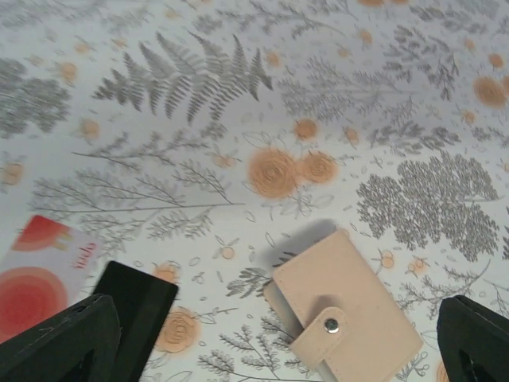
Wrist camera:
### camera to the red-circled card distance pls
0.228 m.

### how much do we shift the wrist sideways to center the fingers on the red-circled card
0.163 m left.

